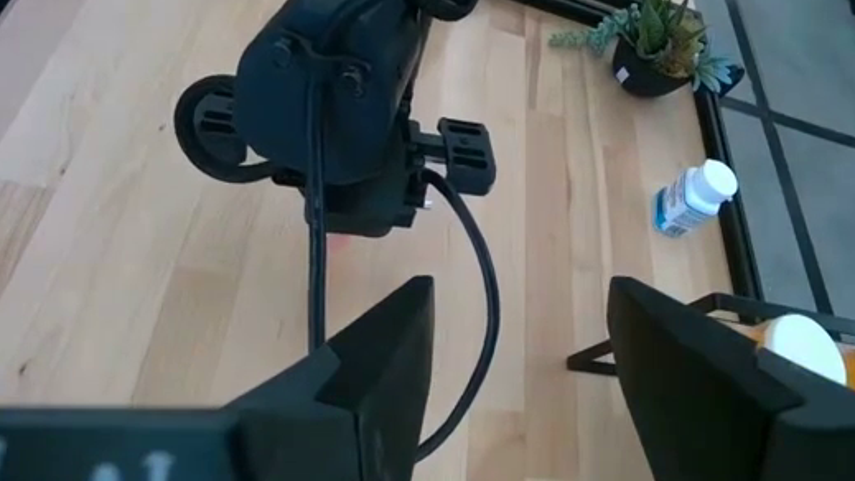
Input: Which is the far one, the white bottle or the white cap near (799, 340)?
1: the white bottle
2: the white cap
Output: 1
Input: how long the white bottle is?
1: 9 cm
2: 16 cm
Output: 1
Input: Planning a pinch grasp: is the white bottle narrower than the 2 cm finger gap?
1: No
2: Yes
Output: 1
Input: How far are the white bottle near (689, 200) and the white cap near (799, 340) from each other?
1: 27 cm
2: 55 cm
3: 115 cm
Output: 1
